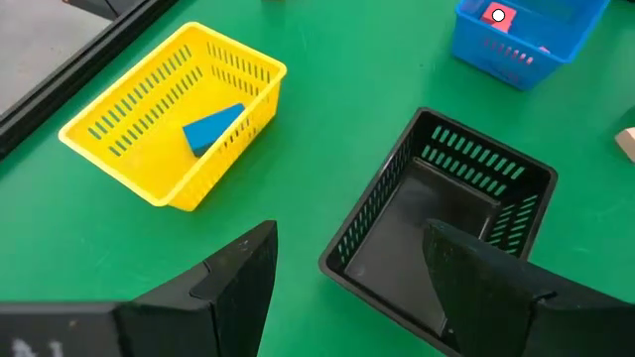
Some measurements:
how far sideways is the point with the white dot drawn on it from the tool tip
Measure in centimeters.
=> 18.8 centimeters right
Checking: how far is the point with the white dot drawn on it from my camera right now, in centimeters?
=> 35.5 centimeters
